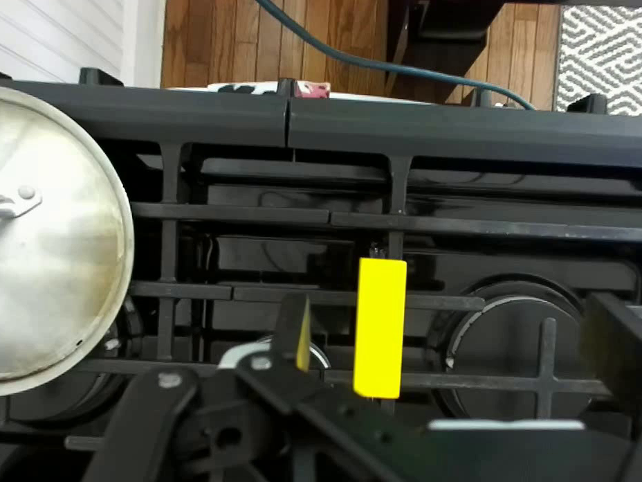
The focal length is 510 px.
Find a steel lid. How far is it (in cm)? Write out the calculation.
Pixel: (23, 276)
Opposite edges: (19, 92), (19, 392)
Size in pixels = 392 − 92 = 300 px
Actual size ≈ 18.4 cm
Depth = focal length × actual size ÷ size in pixels = 510 × 18.4 ÷ 300 = 31.3 cm
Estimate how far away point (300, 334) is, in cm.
13.0
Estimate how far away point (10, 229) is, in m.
0.31
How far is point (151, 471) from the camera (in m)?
0.08
